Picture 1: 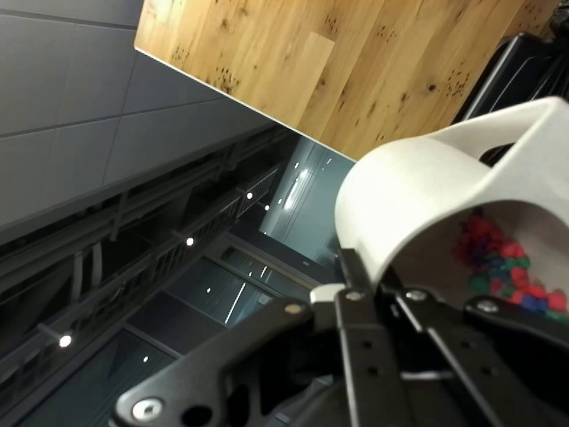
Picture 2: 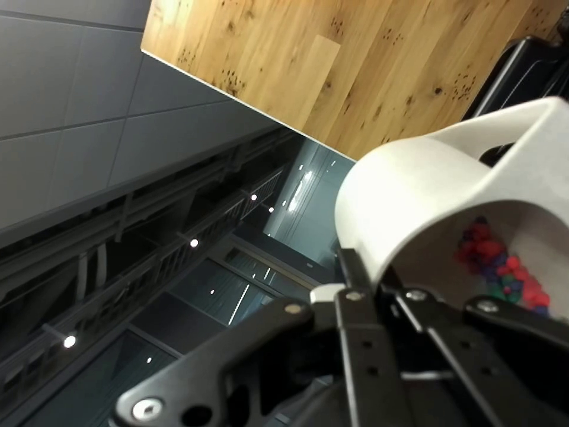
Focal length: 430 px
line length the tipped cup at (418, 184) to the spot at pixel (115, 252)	447 centimeters.
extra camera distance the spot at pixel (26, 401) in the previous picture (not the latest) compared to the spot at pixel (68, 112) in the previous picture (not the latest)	126 centimeters.
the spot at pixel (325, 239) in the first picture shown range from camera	637 centimeters.
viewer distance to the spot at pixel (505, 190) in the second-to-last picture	15 centimeters.
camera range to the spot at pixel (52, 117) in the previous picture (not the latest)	234 centimeters.
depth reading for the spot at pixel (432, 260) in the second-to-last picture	21 centimeters.
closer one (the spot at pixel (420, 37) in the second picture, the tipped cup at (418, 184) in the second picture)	The tipped cup at (418, 184) in the second picture.
